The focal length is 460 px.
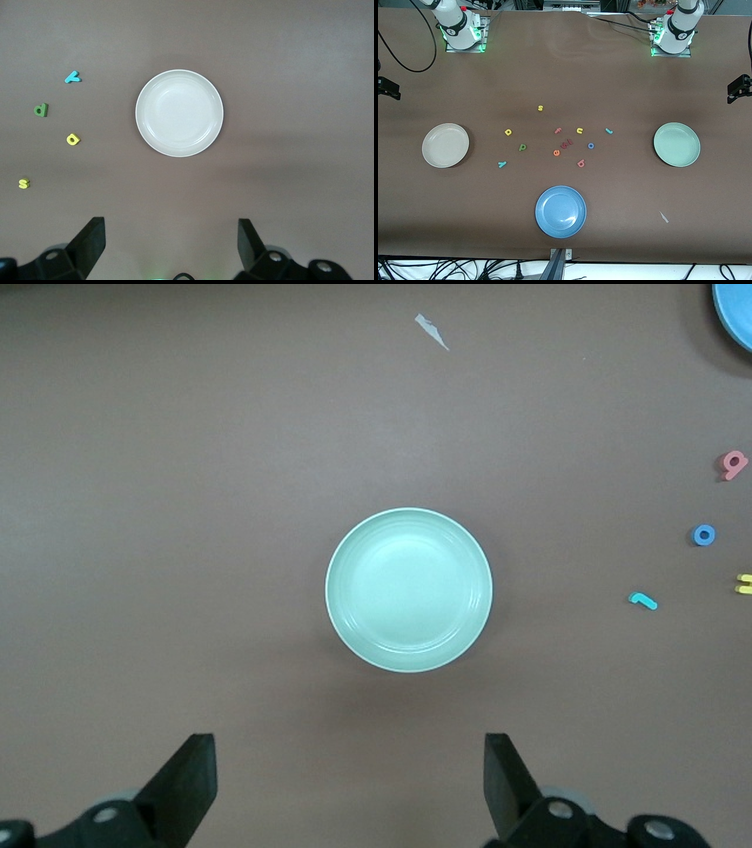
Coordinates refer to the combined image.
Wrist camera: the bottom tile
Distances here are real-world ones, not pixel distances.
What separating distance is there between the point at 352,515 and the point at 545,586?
0.834 ft

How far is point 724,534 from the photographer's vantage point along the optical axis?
54.8 cm

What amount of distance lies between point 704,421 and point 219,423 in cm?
58.0

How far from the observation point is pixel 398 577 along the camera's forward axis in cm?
55.9

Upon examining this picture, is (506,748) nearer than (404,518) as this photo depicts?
Yes

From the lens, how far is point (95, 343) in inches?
21.42

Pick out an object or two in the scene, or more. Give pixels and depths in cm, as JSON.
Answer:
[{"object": "green plate", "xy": [410, 589], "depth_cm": 56.0}]

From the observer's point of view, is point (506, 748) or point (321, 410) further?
point (321, 410)

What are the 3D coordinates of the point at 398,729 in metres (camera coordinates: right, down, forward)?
(0.025, 0.204, 0.583)

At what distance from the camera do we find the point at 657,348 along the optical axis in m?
0.528

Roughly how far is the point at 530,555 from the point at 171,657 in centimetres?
47.2

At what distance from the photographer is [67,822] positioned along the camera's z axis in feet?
1.996

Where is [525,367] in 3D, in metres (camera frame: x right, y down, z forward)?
(0.172, -0.241, 0.534)

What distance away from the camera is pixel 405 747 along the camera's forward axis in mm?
585

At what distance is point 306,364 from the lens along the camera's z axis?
0.540 meters

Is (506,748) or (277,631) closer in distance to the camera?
(506,748)

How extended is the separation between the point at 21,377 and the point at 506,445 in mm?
594

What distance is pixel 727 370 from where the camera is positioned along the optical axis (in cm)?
52.9
